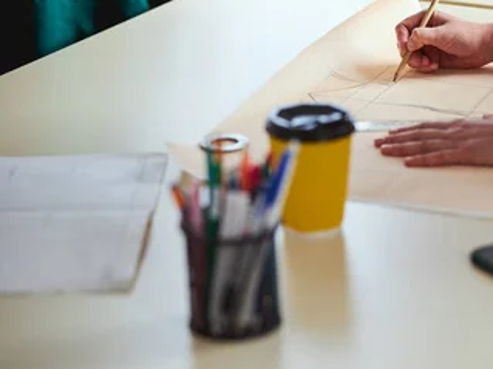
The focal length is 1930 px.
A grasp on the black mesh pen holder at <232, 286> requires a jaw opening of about 0.08 metres.
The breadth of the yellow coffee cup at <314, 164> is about 0.07 metres.
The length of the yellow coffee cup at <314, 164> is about 0.12 metres.
